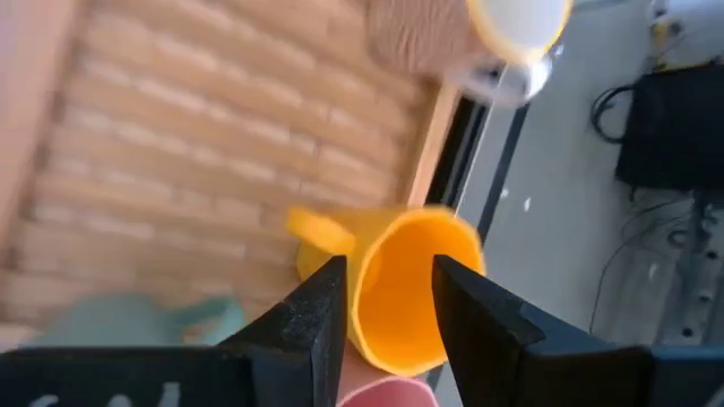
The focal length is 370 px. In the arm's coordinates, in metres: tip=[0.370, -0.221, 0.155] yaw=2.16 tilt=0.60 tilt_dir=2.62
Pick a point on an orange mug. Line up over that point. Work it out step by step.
Orange mug: pixel (413, 299)
Spot straight below the gripper: (254, 211)
Offset right in the picture: about 0.088 m
Offset up in the picture: about -0.057 m
Picture right, in the arm's axes = (cos(yaw), sin(yaw)) = (cos(2.16), sin(2.16)) = (-0.556, 0.831)
Picture up, in the arm's axes = (-sin(yaw), cos(yaw)) = (-0.831, -0.556)
Move = offset right * picture right + offset up * picture up = 0.088 * (-0.556, 0.831) + (-0.057) * (-0.831, -0.556) = (-0.002, 0.105) m
New position = tip + move = (0.370, -0.221) + (-0.002, 0.105) = (0.368, -0.116) m
Distance to move = sqrt((-0.002)^2 + 0.105^2) = 0.105 m
Lined up already (within 0.02 m)? 0.105 >= 0.02, so no
